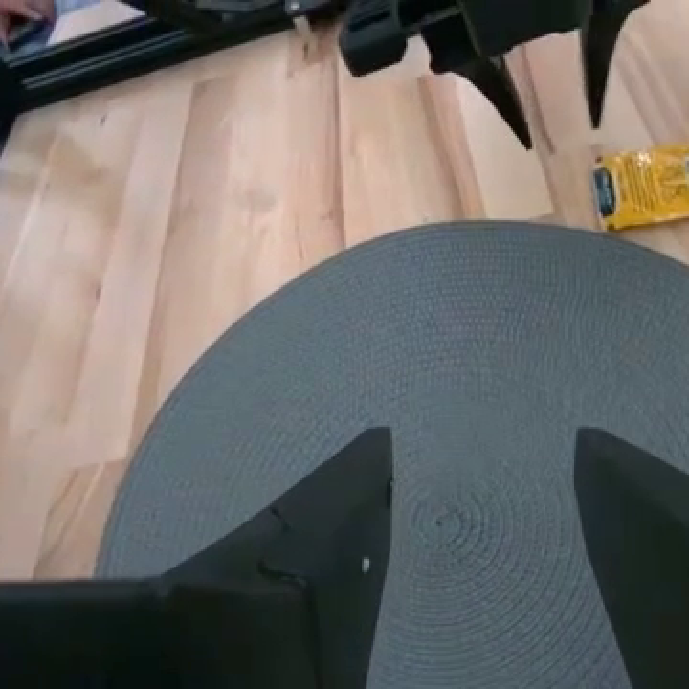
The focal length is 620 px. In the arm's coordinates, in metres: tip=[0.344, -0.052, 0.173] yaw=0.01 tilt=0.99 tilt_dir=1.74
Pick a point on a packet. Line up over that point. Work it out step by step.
Packet: pixel (661, 184)
Where the gripper would land: (562, 638)
Offset right in the image ≈ 0.085 m
Offset up in the image ≈ 0.234 m
Image right, in the arm's axes = (cos(yaw), sin(yaw)) = (cos(0.01), sin(0.01)) = (1.000, 0.010)
Image up, in the arm's axes = (-sin(yaw), cos(yaw)) = (-0.010, 1.000)
Move = offset right * image right + offset up * image up = 0.085 * (1.000, 0.010) + 0.234 * (-0.010, 1.000) = (0.083, 0.235) m
Target = tip + move = (0.344, -0.052) + (0.083, 0.235) = (0.427, 0.183) m
Length of the move = sqrt(0.083^2 + 0.235^2) = 0.249 m
Lined up already (within 0.02 m)? 0.249 >= 0.02, so no
